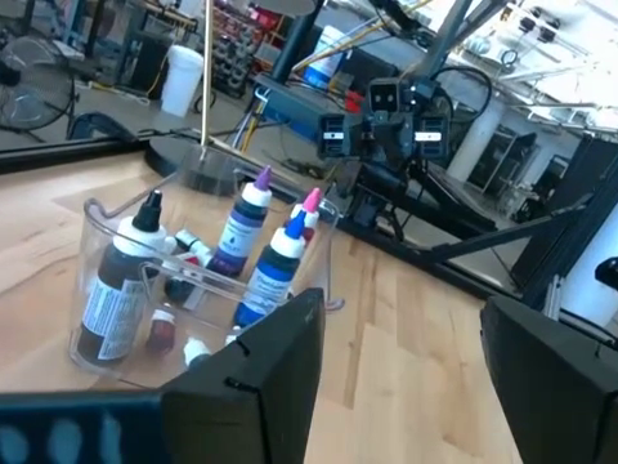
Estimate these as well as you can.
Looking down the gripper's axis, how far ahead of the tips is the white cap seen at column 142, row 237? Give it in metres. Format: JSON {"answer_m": 0.137}
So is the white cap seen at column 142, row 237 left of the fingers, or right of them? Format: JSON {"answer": "left"}
